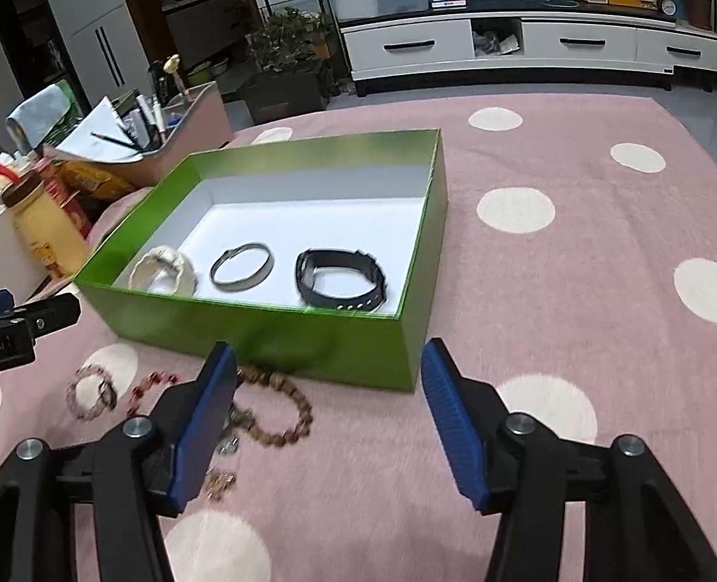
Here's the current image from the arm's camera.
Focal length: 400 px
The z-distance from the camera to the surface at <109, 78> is 220.7 centimetres.
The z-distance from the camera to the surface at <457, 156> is 41.7 centimetres.
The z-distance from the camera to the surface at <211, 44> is 286.5 centimetres.
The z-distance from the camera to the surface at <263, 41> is 168.7 centimetres.
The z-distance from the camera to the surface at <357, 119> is 52.7 centimetres.
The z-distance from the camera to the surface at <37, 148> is 48.7 centimetres.
